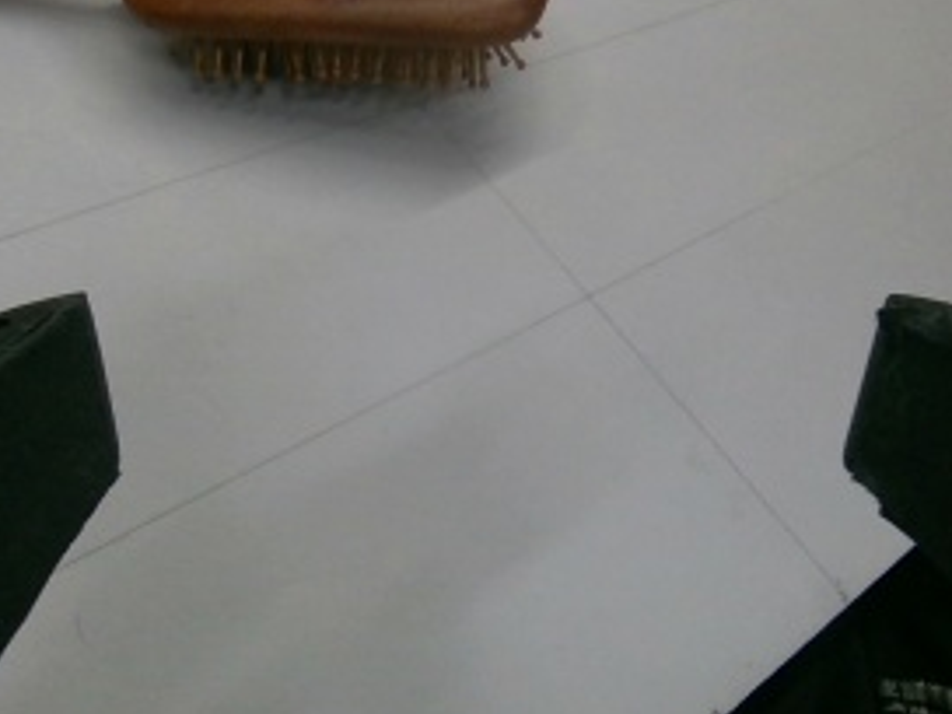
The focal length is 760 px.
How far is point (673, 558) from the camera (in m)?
0.192
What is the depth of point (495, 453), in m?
0.199
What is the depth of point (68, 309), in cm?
8.3
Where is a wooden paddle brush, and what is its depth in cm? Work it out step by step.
Location: (341, 29)
Edges: (162, 29), (533, 29)
Apparent span = 533 - 162 = 371 px
Physical span ~ 10.7 cm
Distance from the camera = focal length * physical span / apparent span = 760 * 10.7 / 371 = 21.9 cm
